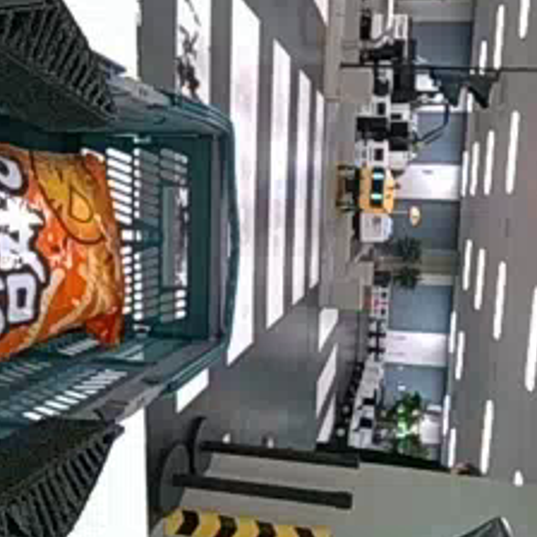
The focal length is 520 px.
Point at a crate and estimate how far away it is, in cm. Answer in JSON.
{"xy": [164, 147], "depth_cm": 45.6}
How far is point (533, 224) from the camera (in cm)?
665.0
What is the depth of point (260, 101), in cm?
363.2
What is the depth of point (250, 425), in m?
3.95
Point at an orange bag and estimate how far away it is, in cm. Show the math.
Pixel: (39, 245)
Opposite edges: (35, 151), (45, 337)
Apparent size = √((45 − 35)² + (337 − 151)²) = 186 px
Actual size ≈ 12.8 cm
Depth = focal length × actual size ÷ apparent size = 520 × 12.8 ÷ 186 = 35.8 cm
